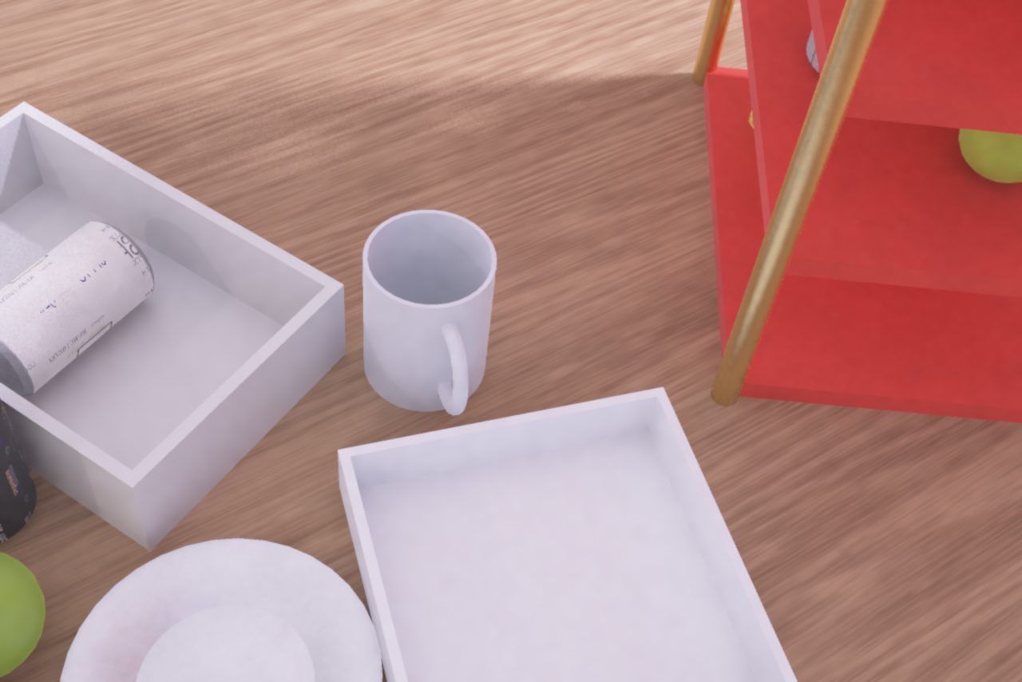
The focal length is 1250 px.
Between the spot at pixel (x=684, y=58) and the can at (x=69, y=303), the one that comes first in depth is the can at (x=69, y=303).
In camera coordinates, the mug at (x=426, y=333) has a depth of 80.9 centimeters.
The range from the camera to the spot at pixel (x=432, y=299) is 91.2 centimeters.
Along the camera's viewing axis, the spot at pixel (x=946, y=340) is 93.9 centimeters out.
The mug at (x=426, y=333) and the can at (x=69, y=303) sit about 24.2 centimeters from each other.
Looking through the camera, the spot at pixel (x=480, y=263) is about 85.4 centimeters away.
